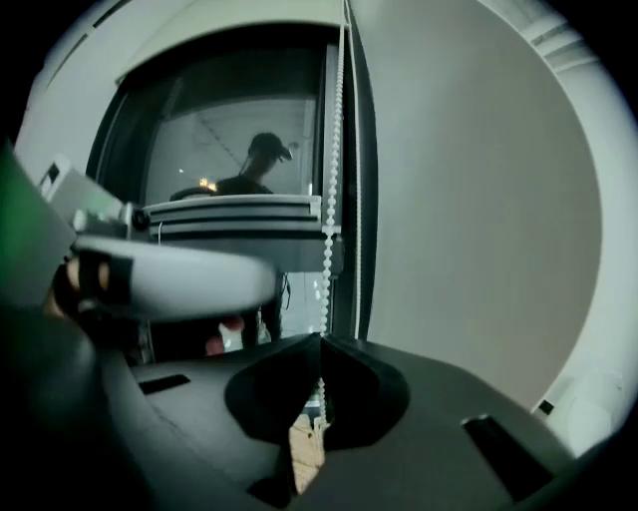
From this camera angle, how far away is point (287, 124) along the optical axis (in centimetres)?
23.5

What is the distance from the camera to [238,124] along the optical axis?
0.227 meters

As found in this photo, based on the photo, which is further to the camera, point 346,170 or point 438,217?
point 346,170

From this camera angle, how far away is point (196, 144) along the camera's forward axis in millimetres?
223

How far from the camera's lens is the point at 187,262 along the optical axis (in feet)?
0.155

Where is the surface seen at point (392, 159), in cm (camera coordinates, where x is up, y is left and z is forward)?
(12.9, -9.7, 17.2)

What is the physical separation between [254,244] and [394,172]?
24.2 cm

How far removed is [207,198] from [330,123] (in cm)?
26.0

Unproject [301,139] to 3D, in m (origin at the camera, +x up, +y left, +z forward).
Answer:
(0.216, 0.036, 0.241)

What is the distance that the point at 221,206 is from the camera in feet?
0.738

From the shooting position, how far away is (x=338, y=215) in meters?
0.254

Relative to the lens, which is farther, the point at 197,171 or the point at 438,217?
the point at 197,171

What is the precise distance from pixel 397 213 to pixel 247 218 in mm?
224

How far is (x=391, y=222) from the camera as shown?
0.620ft

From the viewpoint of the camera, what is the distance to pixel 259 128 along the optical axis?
23.2 centimetres

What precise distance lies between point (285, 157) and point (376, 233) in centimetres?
21.0

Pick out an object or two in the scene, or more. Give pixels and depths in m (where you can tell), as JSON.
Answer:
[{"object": "beads", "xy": [333, 151]}, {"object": "grey bar", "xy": [234, 215], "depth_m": 0.227}]
